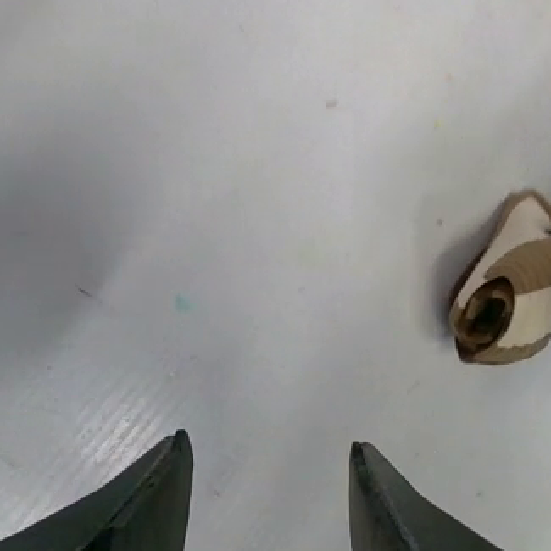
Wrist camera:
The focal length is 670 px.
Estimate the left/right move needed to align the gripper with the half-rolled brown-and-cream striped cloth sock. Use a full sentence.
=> Compared with the fingertips, the half-rolled brown-and-cream striped cloth sock sits off to the side by 9.4 centimeters right.
